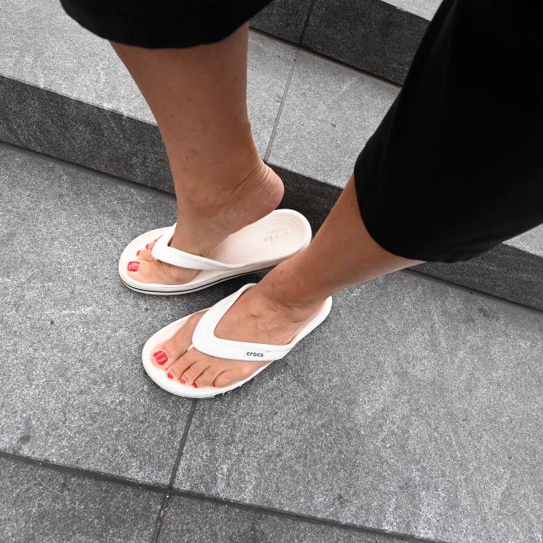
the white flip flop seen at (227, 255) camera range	0.591 m
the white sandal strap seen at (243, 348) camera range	0.524 m
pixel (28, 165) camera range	0.666 m
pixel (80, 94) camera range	0.608 m
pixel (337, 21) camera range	0.773 m
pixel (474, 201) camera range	0.275 m
